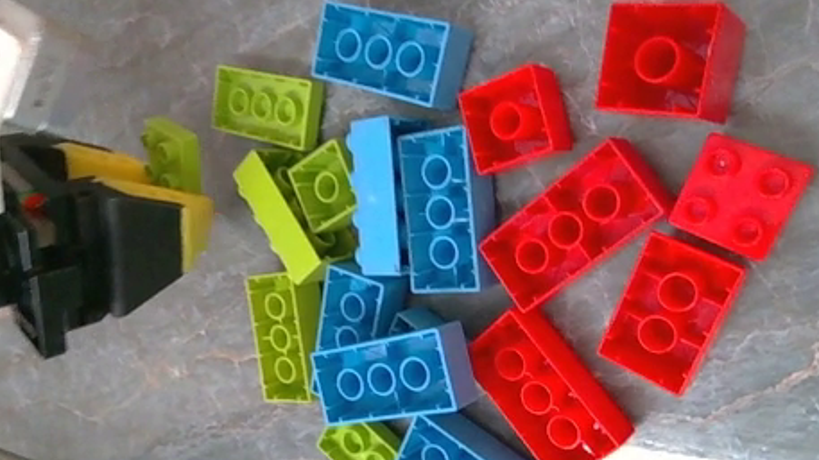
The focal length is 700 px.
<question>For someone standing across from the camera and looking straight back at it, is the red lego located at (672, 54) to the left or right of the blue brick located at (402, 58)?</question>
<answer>Left.</answer>
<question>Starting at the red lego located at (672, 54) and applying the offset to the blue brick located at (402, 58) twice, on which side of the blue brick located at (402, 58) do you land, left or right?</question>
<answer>Left.</answer>
